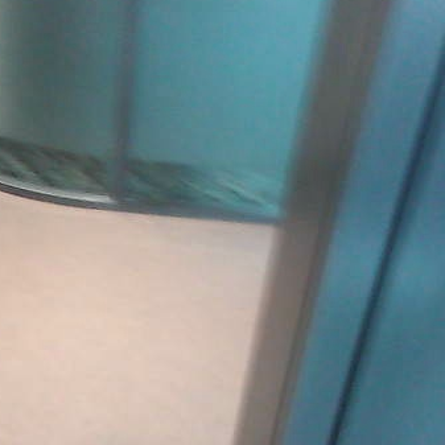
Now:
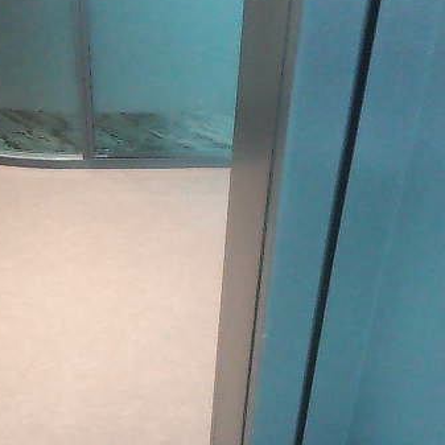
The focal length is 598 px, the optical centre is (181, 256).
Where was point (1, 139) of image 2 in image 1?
[36, 174]
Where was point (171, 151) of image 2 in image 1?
[198, 201]
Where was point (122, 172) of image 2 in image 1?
[148, 217]
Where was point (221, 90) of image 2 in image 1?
[252, 148]
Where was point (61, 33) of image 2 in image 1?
[105, 81]
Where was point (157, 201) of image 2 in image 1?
[180, 250]
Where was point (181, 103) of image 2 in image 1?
[213, 157]
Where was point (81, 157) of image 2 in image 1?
[111, 200]
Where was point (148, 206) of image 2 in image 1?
[170, 254]
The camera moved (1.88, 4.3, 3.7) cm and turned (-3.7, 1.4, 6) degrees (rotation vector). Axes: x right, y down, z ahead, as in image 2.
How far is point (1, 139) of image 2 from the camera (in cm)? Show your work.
Same point in image 1: (36, 174)
Lens distortion: small
Corrected for the turn = (36, 174) rotated by (3.7, -1.4, -6) degrees = (9, 150)
Disparity in y = 150 - 139 = 11 px
Pixels from centre = 150 - 256 = -106 px
Depth = (focal length * move down - pixels from centre * move ahead) / disparity = (598 * 4.3 - (-106) * 3.7) / 11 = (2571.4 - (-392.2)) / 11 = 2963.6 / 11 = 269.4 cm
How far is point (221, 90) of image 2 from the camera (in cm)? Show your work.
Same point in image 1: (252, 148)
Lens distortion: small
Corrected for the turn = (252, 148) rotated by (3.7, -1.4, -6) degrees = (224, 102)
Disparity in y = 102 - 90 = 12 px
Pixels from centre = 102 - 256 = -154 px
Depth = (focal length * move down - pixels from centre * move ahead) / disparity = (598 * 4.3 - (-154) * 3.7) / 12 = (2571.4 - (-569.8)) / 12 = 3141.2 / 12 = 261.8 cm
